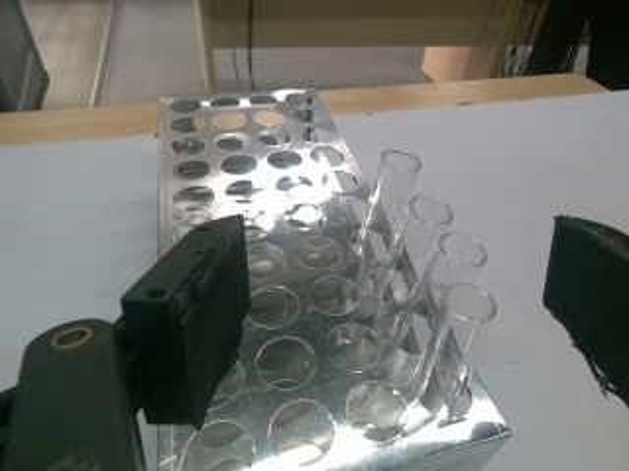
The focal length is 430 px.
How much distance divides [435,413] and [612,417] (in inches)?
5.59

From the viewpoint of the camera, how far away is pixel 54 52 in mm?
2199

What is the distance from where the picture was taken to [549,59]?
1.347 m

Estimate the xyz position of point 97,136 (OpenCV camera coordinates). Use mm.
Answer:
(-201, -92, 415)

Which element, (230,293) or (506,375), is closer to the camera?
(230,293)

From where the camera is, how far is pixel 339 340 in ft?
0.485

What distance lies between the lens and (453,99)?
0.513 meters

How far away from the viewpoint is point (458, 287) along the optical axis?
0.115 meters

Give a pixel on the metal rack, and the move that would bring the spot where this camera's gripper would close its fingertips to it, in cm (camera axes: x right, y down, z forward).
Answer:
(262,177), offset (-4.6, -3.1, 10.6)

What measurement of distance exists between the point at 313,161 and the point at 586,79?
0.575m

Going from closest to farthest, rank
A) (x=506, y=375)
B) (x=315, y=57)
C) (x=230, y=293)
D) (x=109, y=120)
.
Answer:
(x=230, y=293)
(x=506, y=375)
(x=109, y=120)
(x=315, y=57)

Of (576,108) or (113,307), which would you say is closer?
(113,307)

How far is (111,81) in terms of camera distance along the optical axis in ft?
6.545

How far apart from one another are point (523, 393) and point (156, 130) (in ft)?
1.250

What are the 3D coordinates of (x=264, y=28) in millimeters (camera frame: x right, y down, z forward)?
(-162, -685, 1424)

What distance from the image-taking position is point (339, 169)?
0.226 metres

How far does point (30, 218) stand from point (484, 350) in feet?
0.983

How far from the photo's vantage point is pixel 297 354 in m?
0.144
